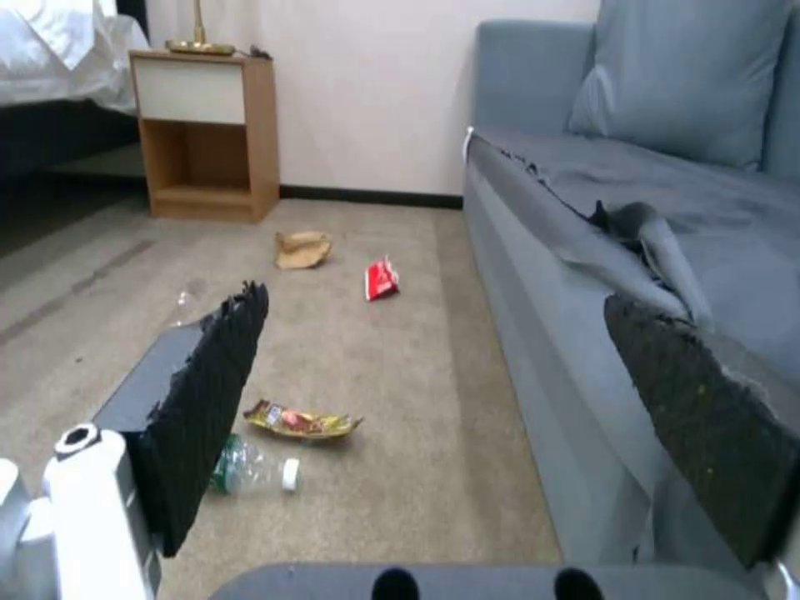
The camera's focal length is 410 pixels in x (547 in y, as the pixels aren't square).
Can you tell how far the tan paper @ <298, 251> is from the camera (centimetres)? 125.5
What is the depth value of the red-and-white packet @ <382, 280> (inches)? 44.6
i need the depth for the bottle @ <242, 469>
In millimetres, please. 617
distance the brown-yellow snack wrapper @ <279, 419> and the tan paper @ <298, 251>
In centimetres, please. 62.5
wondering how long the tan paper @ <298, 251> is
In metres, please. 0.166
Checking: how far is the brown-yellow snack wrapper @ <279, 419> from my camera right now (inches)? 27.6
